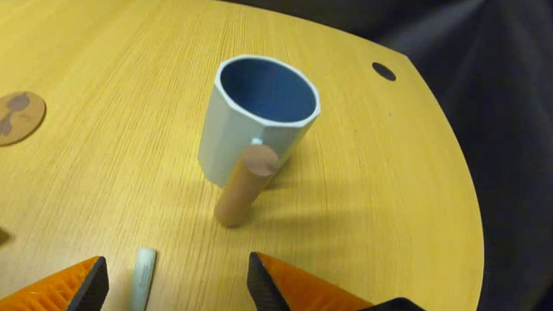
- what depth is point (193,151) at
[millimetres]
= 242
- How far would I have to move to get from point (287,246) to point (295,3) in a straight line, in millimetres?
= 552
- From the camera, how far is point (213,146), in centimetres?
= 19.8
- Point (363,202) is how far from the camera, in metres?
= 0.279
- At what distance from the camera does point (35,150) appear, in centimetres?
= 18.0
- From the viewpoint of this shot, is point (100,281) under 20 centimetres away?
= yes
